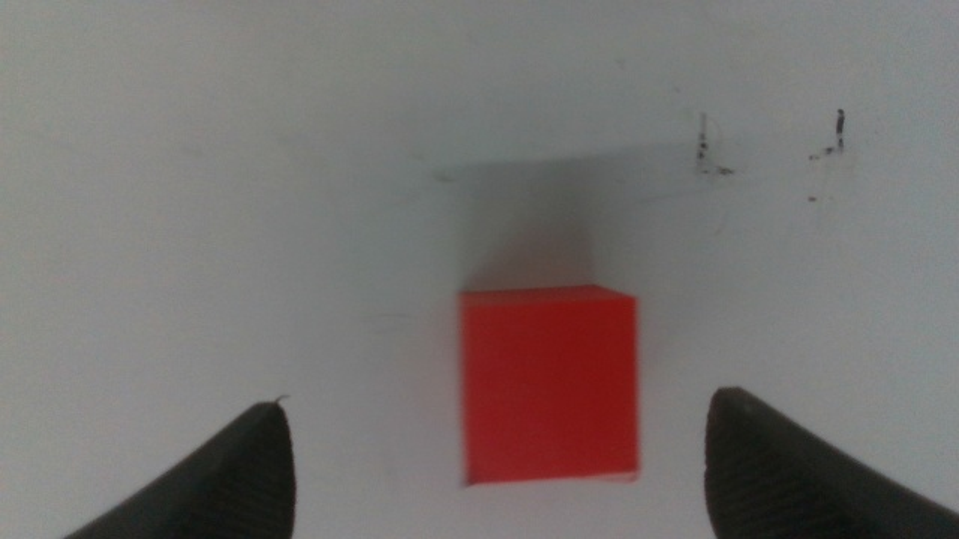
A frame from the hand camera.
How far does the camera sit from the red cube @ (550,387)?

17.7 centimetres.

What's the left-right separation from the fingertips to the red cube @ (550,387)?

1.4 centimetres to the right.

